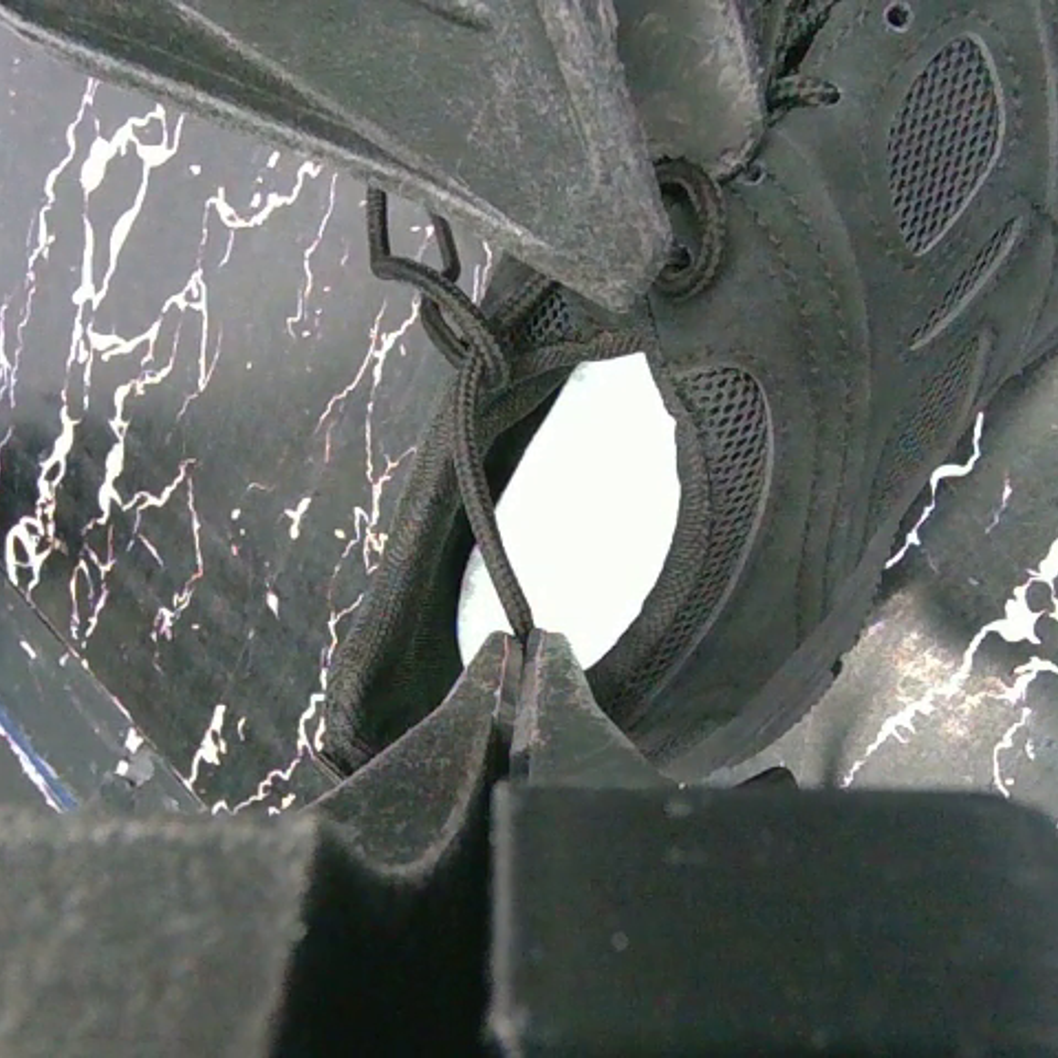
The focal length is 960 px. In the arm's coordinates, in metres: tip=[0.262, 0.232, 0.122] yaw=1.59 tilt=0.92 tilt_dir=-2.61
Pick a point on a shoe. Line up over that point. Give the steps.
Shoe: pixel (1003, 133)
Spot straight below the gripper: (598, 626)
Offset right in the picture ≈ 0.062 m
Offset up in the picture ≈ 0.079 m
Picture right, in the arm's axes = (cos(yaw), sin(yaw)) = (cos(1.59), sin(1.59)) = (-0.019, 1.000)
Picture up, in the arm's axes = (-sin(yaw), cos(yaw)) = (-1.000, -0.019)
Move = offset right · picture right + offset up · picture up = 0.062 · (-0.019, 1.000) + 0.079 · (-1.000, -0.019) = (-0.080, 0.060) m
Goal = tip + move = (0.262, 0.232) + (-0.080, 0.060) = (0.182, 0.292) m
Length of the move = √((-0.080)² + 0.060²) = 0.100 m
Lined up to begin with (within 0.02 m)? 0.100 ≥ 0.02, so no
